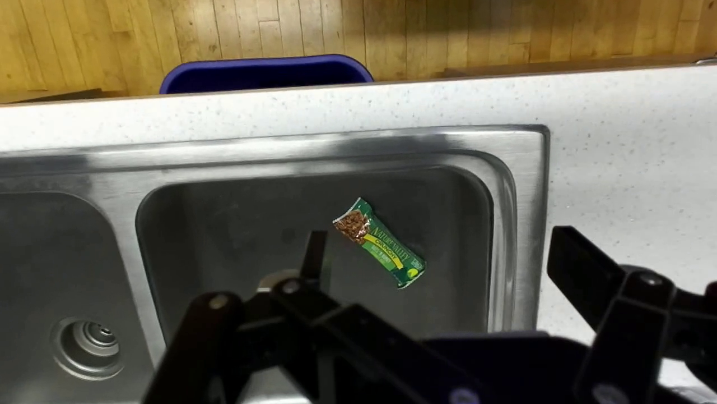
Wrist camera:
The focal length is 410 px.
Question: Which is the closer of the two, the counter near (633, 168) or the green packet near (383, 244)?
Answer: The counter

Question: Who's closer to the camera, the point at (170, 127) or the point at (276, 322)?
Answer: The point at (276, 322)

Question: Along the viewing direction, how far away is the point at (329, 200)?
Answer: 53.0 centimeters

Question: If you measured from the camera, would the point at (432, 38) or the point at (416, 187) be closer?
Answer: The point at (416, 187)

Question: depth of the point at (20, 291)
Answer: 50.9 centimeters

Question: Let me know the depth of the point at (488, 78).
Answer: 35.9 centimeters

